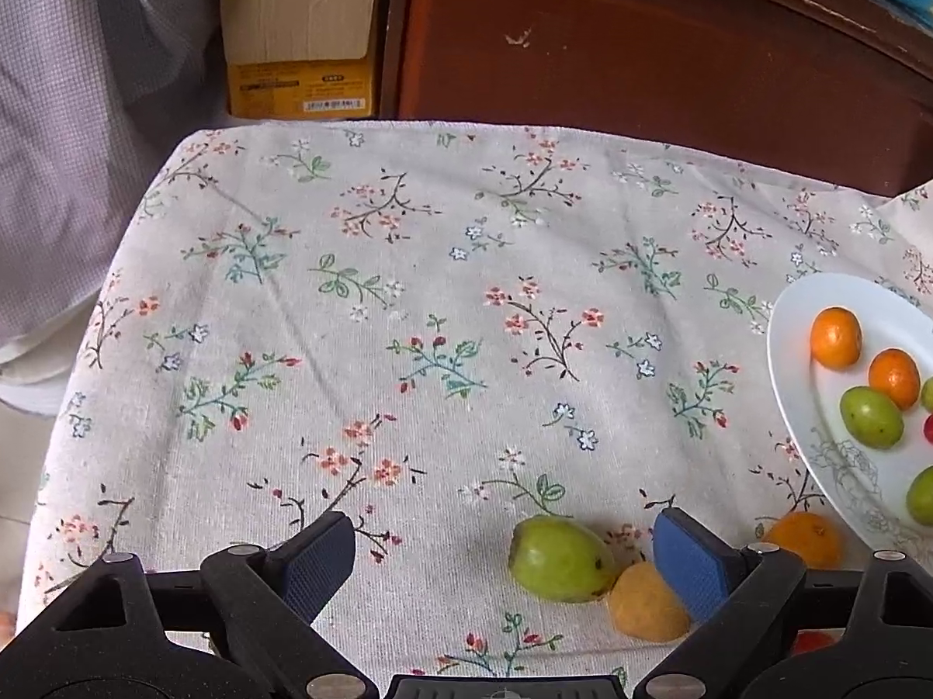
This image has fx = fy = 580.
Pushing the orange seen at (x=836, y=339) to the green fruit seen at (x=560, y=560) moves it, in depth from the camera, closer
The side of the image the orange seen at (x=836, y=339) must move toward to reach the green fruit seen at (x=560, y=560) is the left.
In this shot, the vertical image direction of the orange seen at (x=836, y=339) with respect to the white plate seen at (x=865, y=482) is up.
For the white plate seen at (x=865, y=482) to get to the green fruit seen at (x=560, y=560), it must be dragged across the image to the left.
